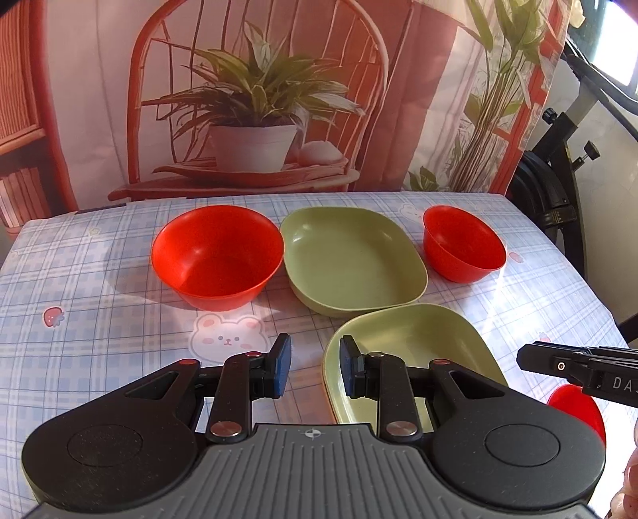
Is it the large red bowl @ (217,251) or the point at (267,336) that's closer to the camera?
the point at (267,336)
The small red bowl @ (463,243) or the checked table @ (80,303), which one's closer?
the checked table
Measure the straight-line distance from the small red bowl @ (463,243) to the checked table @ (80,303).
~45.4 centimetres
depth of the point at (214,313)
~25.3 centimetres
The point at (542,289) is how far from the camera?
~35.4 centimetres
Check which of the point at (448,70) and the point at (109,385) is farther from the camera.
the point at (448,70)
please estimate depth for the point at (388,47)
~36.7 centimetres
